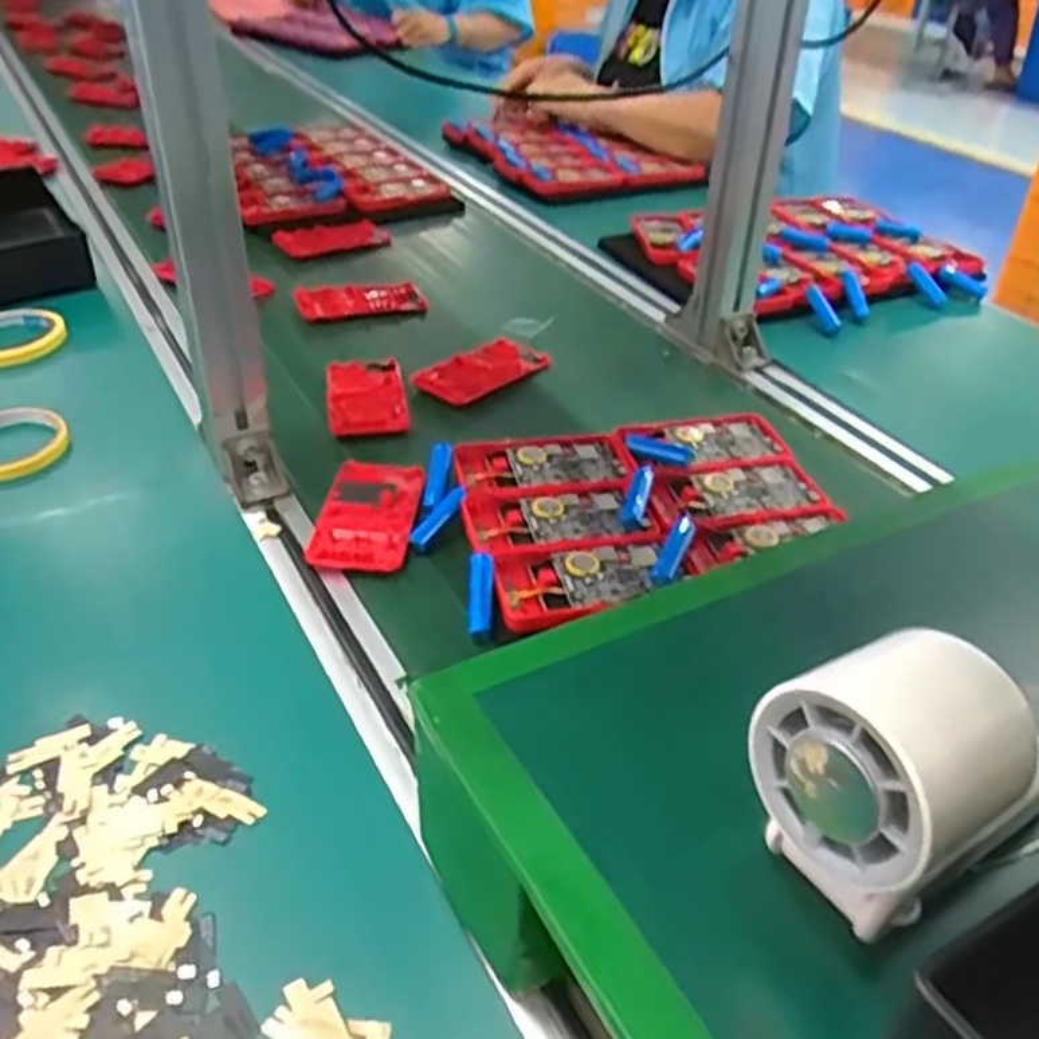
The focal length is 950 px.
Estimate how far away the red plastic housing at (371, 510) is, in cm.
65.1
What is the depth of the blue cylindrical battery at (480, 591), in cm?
57.7
